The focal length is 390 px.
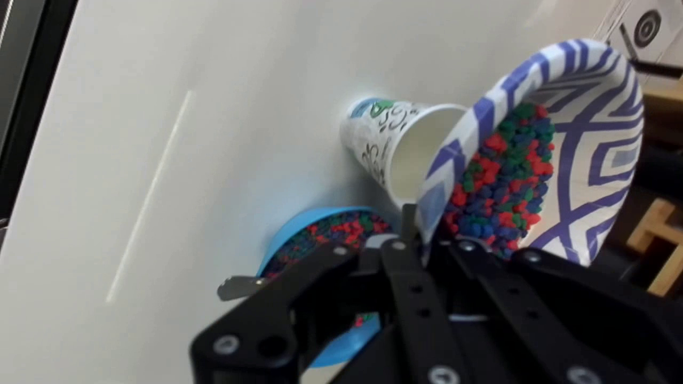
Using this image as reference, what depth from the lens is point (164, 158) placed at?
320 mm

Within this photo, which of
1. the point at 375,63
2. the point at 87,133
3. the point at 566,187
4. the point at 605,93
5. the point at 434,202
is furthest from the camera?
the point at 375,63

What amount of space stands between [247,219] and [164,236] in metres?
0.074

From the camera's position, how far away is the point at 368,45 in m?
0.353

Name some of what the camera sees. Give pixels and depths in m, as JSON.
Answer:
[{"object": "plate", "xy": [600, 134], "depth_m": 0.182}]

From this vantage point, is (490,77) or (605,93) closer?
(605,93)

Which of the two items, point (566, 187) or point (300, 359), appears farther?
point (566, 187)

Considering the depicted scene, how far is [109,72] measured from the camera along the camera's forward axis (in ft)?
0.920

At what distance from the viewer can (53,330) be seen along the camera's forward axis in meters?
0.340

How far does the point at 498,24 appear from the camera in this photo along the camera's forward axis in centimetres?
40.3

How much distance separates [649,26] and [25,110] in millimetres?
682

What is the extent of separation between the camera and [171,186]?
0.332m

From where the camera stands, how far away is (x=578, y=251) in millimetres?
204

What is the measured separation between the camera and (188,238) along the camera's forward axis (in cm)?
35.7

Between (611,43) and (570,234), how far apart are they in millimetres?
402

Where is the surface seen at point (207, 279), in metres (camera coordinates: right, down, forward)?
(-0.133, 0.084, 0.383)

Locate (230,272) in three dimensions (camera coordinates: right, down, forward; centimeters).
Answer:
(-11.3, 7.9, 39.1)
